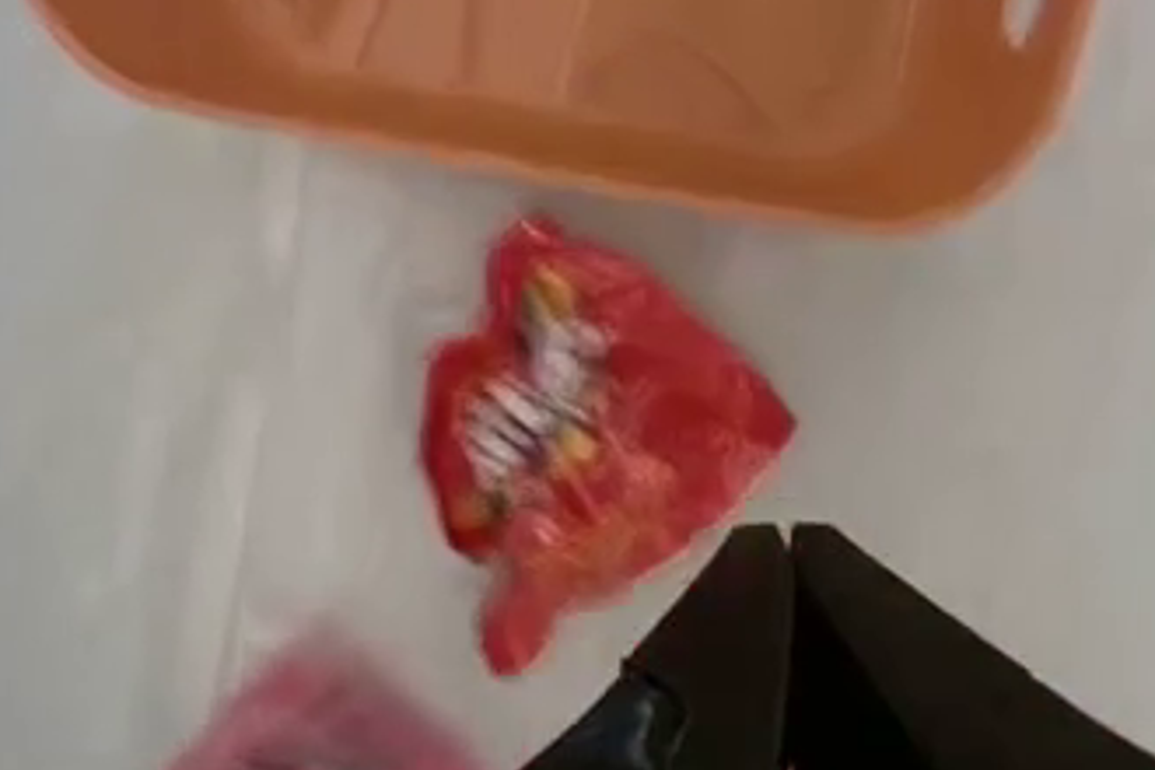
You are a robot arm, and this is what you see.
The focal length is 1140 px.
- the red candy pack at (607, 425) width estimate: 6.1 centimetres
- the red candy pack at (607, 425) camera range: 20.9 centimetres
